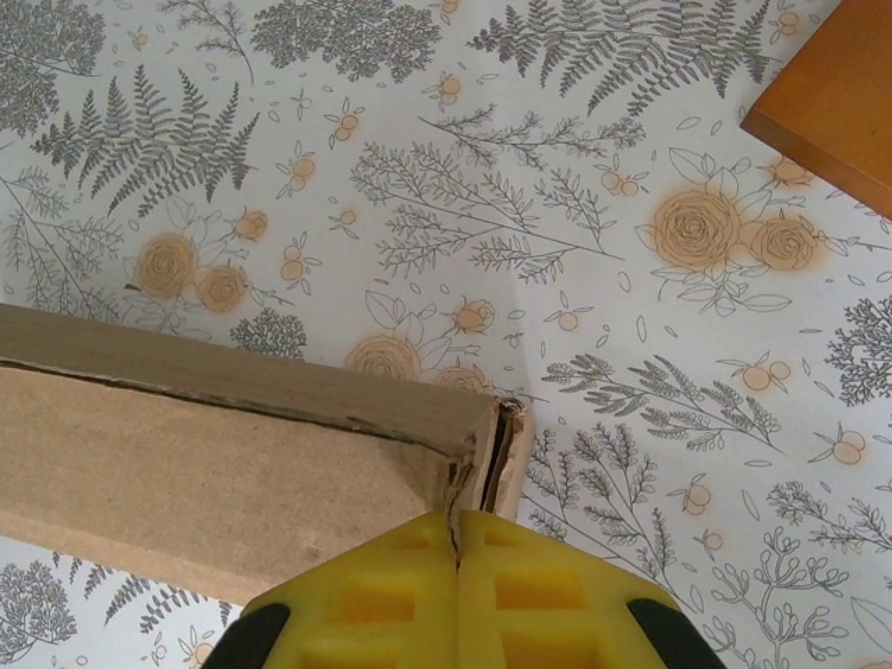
Robot, how far forward along the approach axis is the box at (x=823, y=112) from your fingertips in millimetres?
=> 200
Seen from my wrist camera, is the box at (x=823, y=112) above or below my line, and how far in millimetres? Positive means up.
=> 59
how far left-right is the box at (x=823, y=112) relative to the hand
[millimetres] Positive means right.
=> 174
